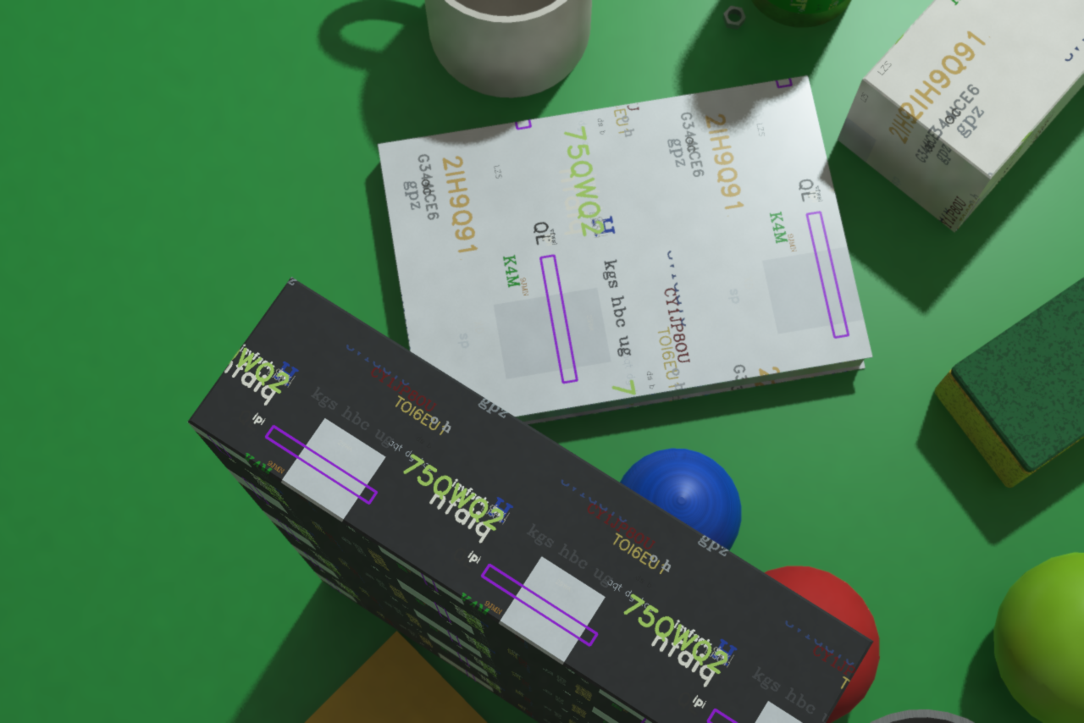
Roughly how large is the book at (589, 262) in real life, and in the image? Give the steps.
True size: about 20.7 cm
Edges: (402, 292), (841, 222)
Apparent size = sqrt((841 - 402)^2 + (292 - 222)^2) = 445 px
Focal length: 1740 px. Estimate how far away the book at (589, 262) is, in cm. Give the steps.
Depth = focal length * true size / apparent size = 1740 * 20.7 / 445 = 80.9 cm
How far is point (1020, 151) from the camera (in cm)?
80.2
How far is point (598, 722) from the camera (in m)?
0.57
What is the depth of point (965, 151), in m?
0.77
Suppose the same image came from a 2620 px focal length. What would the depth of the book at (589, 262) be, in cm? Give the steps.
Depth = focal length * true size / apparent size = 2620 * 20.7 / 445 = 121.9 cm
